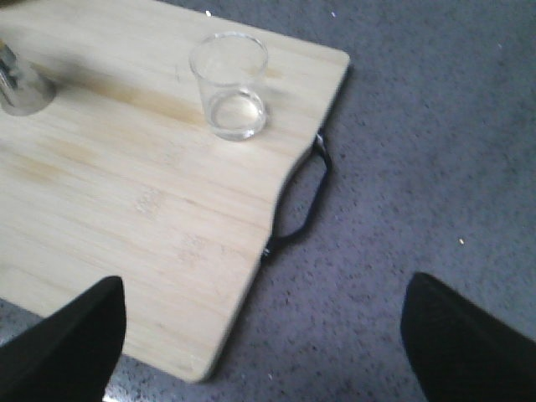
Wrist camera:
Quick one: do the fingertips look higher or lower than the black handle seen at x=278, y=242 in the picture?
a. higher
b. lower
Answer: b
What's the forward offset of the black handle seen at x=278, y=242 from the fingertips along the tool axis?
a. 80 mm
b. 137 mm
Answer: b
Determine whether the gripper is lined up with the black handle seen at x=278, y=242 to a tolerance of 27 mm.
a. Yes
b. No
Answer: b
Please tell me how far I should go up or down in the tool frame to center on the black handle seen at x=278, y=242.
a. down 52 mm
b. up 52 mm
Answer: a
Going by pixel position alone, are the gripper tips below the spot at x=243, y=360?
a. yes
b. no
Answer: b
